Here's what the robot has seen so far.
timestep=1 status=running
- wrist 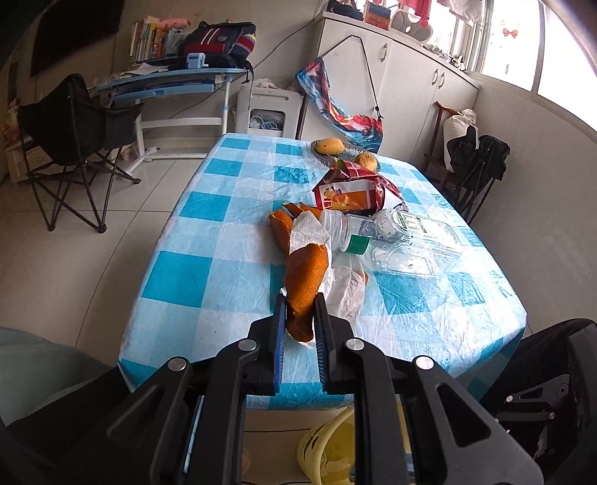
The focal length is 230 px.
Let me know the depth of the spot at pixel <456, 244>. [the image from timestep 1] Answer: 198 millimetres
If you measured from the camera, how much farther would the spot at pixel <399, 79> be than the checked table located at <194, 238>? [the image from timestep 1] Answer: 774 millimetres
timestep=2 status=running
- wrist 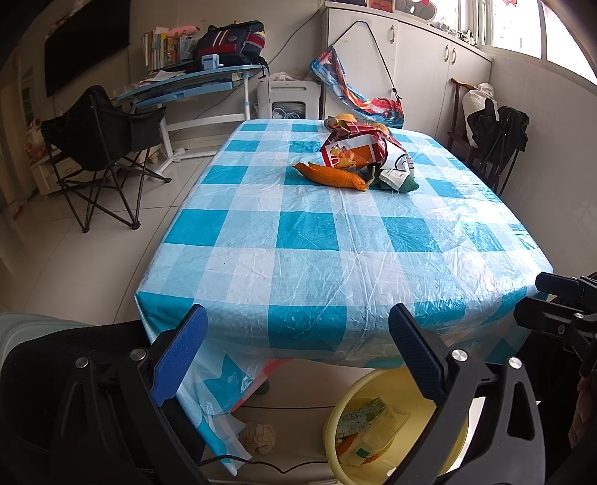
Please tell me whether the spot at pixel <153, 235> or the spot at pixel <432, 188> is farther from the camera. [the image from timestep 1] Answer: The spot at pixel <153, 235>
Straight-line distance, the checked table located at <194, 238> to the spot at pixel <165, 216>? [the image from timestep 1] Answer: 788 millimetres
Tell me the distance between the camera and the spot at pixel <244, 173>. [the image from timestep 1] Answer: 336 millimetres
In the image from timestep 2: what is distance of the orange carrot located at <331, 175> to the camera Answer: 262 millimetres
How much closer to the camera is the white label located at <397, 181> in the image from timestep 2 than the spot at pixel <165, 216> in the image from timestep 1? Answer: 598 millimetres
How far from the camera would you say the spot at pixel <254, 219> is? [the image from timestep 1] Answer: 257 millimetres
